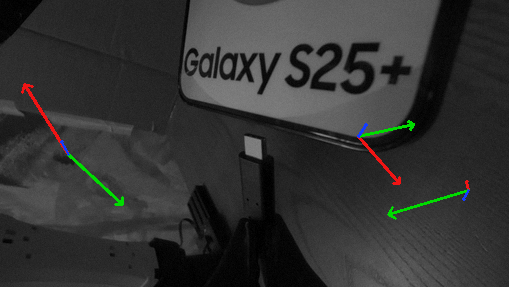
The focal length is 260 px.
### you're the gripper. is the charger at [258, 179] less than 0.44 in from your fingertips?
no

